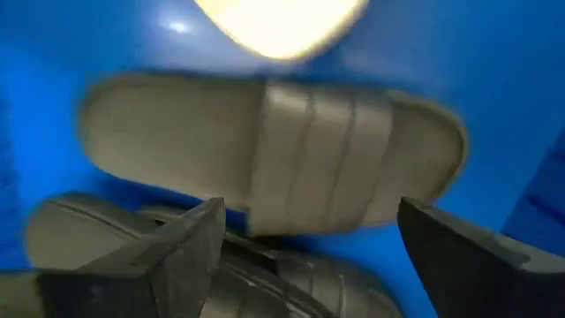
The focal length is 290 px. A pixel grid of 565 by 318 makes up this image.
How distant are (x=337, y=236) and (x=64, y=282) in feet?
0.653

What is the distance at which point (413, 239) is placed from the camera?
9.5 cm

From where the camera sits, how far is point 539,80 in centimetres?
16.7

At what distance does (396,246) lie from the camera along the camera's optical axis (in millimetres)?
220

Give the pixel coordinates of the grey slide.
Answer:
(274,146)

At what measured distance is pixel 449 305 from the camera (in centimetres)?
7.8

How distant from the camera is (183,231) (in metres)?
0.075

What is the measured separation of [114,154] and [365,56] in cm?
18.2

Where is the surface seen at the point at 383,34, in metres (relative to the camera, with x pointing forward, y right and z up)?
(0.172, 0.058, 0.075)

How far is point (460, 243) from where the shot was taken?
0.240 feet

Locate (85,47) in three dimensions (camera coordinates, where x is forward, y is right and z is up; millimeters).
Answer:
(196, -140, 77)

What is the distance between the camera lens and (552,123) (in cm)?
17.4

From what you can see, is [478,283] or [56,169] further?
[56,169]

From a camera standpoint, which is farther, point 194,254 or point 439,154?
point 439,154

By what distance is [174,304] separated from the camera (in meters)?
0.068

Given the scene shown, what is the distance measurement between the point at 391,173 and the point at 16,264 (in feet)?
0.992

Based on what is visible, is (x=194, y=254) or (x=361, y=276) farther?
(x=361, y=276)

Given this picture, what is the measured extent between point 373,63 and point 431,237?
4.90 inches
